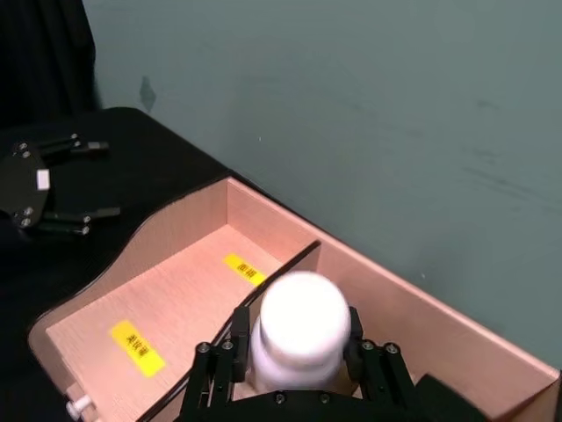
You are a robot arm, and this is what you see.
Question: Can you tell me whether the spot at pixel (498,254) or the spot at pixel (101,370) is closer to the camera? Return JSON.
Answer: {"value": "spot at pixel (101,370)"}

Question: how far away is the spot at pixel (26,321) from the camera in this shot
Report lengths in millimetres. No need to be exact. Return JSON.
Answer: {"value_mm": 332}

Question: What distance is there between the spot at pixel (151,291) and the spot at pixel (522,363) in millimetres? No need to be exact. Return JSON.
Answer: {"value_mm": 255}

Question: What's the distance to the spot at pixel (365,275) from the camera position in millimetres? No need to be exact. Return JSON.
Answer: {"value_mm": 251}

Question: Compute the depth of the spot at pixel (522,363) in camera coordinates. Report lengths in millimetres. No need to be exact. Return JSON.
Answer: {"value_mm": 196}

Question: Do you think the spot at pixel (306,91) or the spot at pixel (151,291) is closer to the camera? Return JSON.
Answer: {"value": "spot at pixel (151,291)"}

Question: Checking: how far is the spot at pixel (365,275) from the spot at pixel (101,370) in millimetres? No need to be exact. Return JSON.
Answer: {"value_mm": 189}

